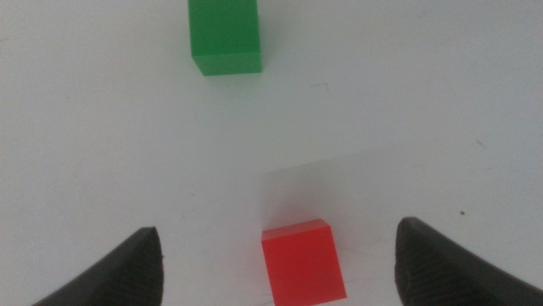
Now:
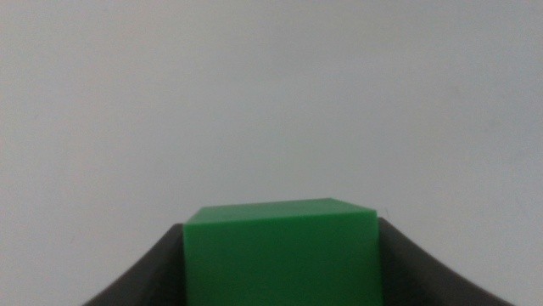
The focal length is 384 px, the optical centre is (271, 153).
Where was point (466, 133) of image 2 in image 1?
[409, 25]
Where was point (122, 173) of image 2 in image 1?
[106, 47]
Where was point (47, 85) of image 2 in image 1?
out of view
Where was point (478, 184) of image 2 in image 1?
[417, 69]
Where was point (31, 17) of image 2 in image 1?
out of view
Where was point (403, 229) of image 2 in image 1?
[346, 106]
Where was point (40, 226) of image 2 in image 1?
[40, 87]
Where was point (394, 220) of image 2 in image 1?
[339, 98]
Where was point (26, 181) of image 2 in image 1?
[30, 51]
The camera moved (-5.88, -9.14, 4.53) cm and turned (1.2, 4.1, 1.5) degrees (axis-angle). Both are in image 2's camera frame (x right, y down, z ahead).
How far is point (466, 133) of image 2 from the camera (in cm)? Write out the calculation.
In image 1: (409, 25)
Lens distortion: small
With the camera's turn undone = (409, 25) rotated by (-1.2, -4.1, -1.5) degrees = (375, 34)
Disparity in y = 34 − 133 = -99 px
Pixels from centre = 34 − 153 = -119 px
Depth = (focal length × move down − pixels from centre × move ahead) ÷ disparity = (384 × (-9.14) − (-119) × 4.53) ÷ (-99) = (-3509.76 − (-539.07)) ÷ (-99) = -2970.69 ÷ (-99) = 30.0 cm
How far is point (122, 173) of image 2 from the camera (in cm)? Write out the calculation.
In image 1: (106, 47)
Lens distortion: small
With the camera's turn undone = (106, 47) rotated by (-1.2, -4.1, -1.5) degrees = (71, 57)
Disparity in y = 57 − 173 = -116 px
Pixels from centre = 57 − 153 = -96 px
Depth = (focal length × move down − pixels from centre × move ahead) ÷ disparity = (384 × (-9.14) − (-96) × 4.53) ÷ (-116) = (-3509.76 − (-434.88)) ÷ (-116) = -3074.88 ÷ (-116) = 26.5 cm
